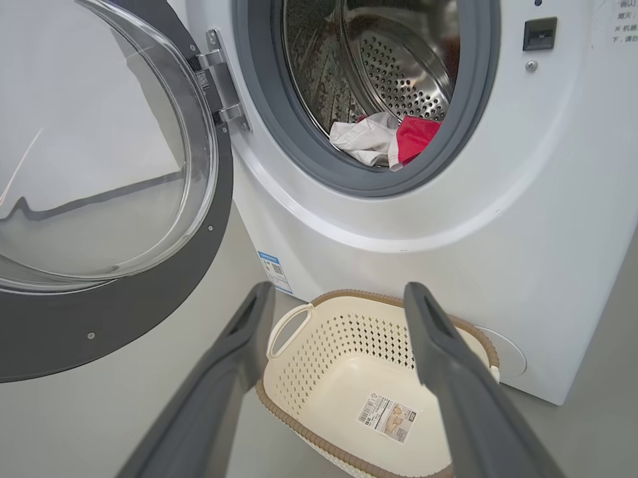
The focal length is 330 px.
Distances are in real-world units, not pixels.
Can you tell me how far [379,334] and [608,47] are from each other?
1.551 feet

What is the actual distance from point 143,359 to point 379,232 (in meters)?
0.65

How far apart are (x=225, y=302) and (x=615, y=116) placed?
2.754 feet

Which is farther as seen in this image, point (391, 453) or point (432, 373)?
point (391, 453)

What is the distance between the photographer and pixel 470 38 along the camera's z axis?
0.29m

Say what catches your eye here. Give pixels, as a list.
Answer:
- steel drum (396, 72)

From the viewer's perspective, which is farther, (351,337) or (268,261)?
(268,261)

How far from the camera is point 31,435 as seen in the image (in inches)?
25.11

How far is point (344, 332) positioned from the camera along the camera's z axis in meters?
0.60

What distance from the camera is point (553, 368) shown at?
0.40 meters

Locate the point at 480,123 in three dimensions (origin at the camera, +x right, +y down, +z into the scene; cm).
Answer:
(16.3, -11.6, 33.0)

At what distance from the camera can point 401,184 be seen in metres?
0.42

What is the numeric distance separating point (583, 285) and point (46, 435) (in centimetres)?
96.3

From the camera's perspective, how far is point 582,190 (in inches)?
11.09

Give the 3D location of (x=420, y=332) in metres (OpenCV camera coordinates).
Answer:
(0.027, 0.025, 0.085)

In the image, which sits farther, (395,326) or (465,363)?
(395,326)

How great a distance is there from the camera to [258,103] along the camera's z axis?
525 mm

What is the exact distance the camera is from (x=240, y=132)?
57.8cm
